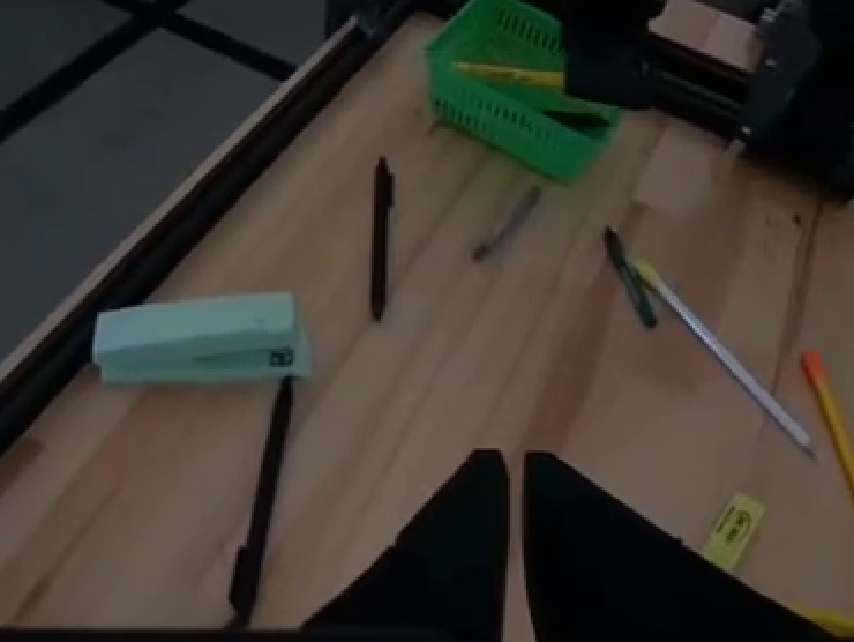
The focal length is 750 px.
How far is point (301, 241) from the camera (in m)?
0.51
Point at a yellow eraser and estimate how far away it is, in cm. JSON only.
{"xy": [742, 516], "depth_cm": 44.6}
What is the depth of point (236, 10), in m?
1.97
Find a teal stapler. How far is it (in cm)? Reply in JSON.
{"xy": [225, 338], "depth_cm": 41.4}
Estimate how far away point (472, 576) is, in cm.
6.8
